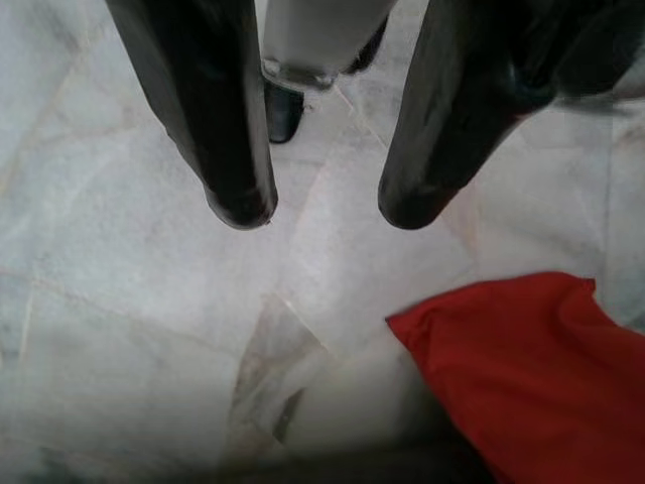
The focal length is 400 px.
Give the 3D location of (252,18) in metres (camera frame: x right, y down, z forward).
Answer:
(-0.012, -0.036, 0.064)

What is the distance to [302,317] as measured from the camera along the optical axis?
0.65m

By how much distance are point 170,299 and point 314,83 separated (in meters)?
0.44

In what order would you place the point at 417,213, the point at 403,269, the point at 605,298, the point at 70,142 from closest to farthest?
the point at 417,213, the point at 70,142, the point at 403,269, the point at 605,298

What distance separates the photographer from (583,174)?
0.73 m

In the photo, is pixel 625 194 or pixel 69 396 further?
pixel 625 194

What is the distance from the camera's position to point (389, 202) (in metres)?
0.10

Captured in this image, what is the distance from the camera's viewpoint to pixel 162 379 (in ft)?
2.04

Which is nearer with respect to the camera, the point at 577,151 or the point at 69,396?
the point at 69,396

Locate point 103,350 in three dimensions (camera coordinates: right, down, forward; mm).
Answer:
(-336, 165, 599)

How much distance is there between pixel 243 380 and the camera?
2.125ft

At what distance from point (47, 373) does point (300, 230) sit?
16.97 inches

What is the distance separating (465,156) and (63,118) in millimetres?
645

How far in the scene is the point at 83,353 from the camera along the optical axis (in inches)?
23.38

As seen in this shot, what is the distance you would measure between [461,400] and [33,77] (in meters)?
0.73

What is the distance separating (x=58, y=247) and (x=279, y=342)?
35.6 cm

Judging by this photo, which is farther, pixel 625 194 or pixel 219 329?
pixel 625 194

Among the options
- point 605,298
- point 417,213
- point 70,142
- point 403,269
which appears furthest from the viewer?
point 605,298

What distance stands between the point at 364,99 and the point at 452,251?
0.29m

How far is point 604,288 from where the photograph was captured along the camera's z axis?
77.4cm

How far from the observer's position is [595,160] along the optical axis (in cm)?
72.9

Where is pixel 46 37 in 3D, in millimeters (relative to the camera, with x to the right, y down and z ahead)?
(-380, -277, 540)

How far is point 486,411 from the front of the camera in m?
0.49
